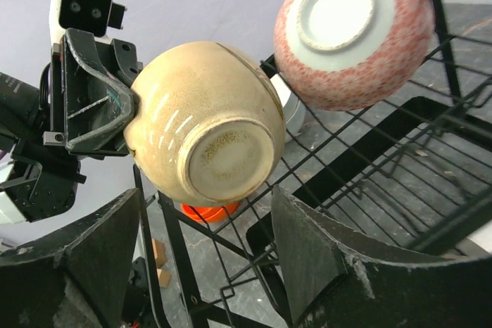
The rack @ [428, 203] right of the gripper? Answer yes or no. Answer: yes
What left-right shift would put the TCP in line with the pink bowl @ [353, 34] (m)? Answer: The left-right offset of the pink bowl @ [353, 34] with respect to the end effector is 0.09 m to the right.
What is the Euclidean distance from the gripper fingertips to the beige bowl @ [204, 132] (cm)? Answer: The beige bowl @ [204, 132] lies roughly 3 cm from the fingertips.
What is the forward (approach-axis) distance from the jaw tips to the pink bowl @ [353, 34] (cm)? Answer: Projected onto the approach axis, the distance from the fingertips to the pink bowl @ [353, 34] comes to 10 cm.
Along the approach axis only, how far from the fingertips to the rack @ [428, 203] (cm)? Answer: Ignoring sideways offset, the rack @ [428, 203] is ahead of the fingertips along the approach axis by 10 cm.
